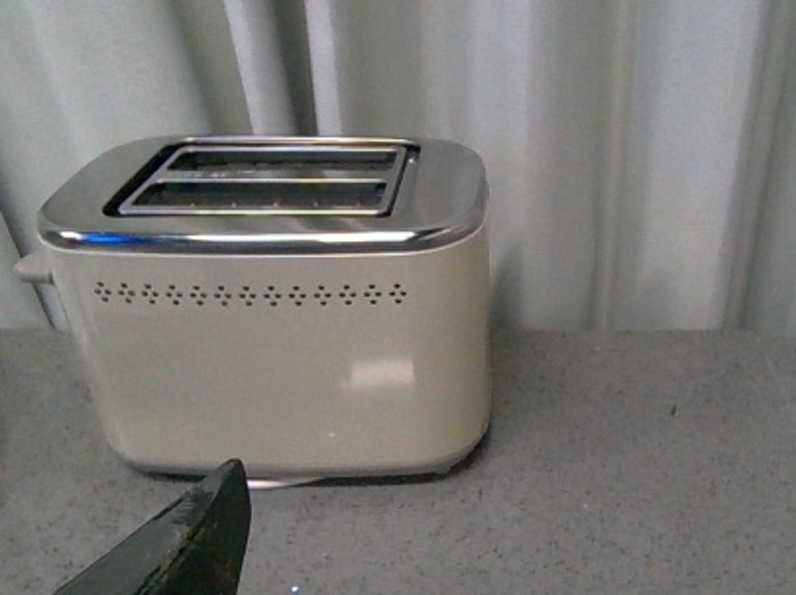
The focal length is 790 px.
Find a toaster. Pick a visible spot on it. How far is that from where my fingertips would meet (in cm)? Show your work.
Where the fingertips would meet: at (552, 481), depth ≈ 10.0 cm
Toaster: at (278, 295), depth ≈ 42.3 cm
Forward = object depth - fingertip depth = 42.3 - 10.0 = 32.3 cm
Right of the fingertips ≈ -12.3 cm
Down from the fingertips ≈ -2.8 cm
Straight-line distance = sqrt(forward^2 + right^2 + down^2) = sqrt(32.3^2 + (-12.3)^2 + (-2.8)^2) = 34.7 cm
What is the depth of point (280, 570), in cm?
44.4
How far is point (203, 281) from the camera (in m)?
0.42
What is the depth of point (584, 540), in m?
0.46
